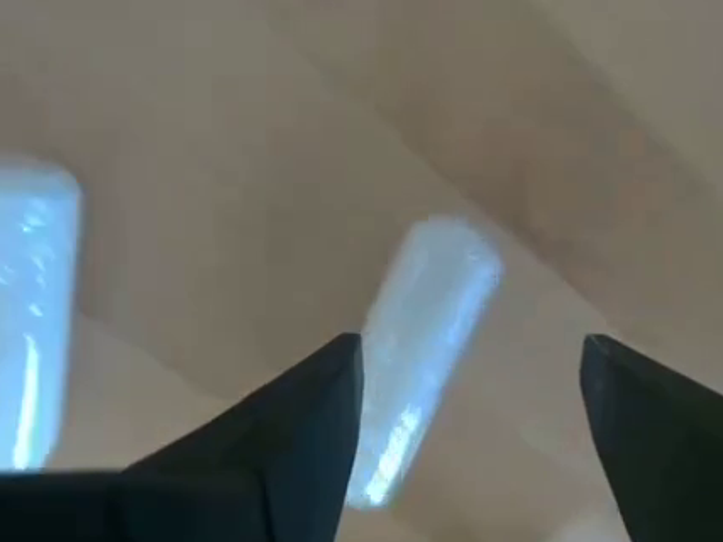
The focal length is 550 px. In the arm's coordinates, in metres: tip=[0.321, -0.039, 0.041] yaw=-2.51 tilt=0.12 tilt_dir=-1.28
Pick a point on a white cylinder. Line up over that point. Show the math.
White cylinder: at (12, 195)
Going straight down, the gripper lands at: (463, 306)
Error right in the image ≈ -0.099 m
Error up in the image ≈ 0.032 m
Image right, in the arm's axes = (cos(yaw), sin(yaw)) = (cos(-2.51), sin(-2.51)) = (-0.807, -0.590)
Image up, in the arm's axes = (-sin(yaw), cos(yaw)) = (0.590, -0.807)
Move = error right × image right + error up × image up = -0.099 × (-0.807, -0.590) + 0.032 × (0.590, -0.807) = (0.099, 0.033) m
Goal = tip + move = (0.321, -0.039) + (0.099, 0.033) = (0.420, -0.006) m
Length of the move = √(0.099² + 0.033²) = 0.104 m
Lined up before the move (within 0.02 m)? 0.104 ≥ 0.02, so no
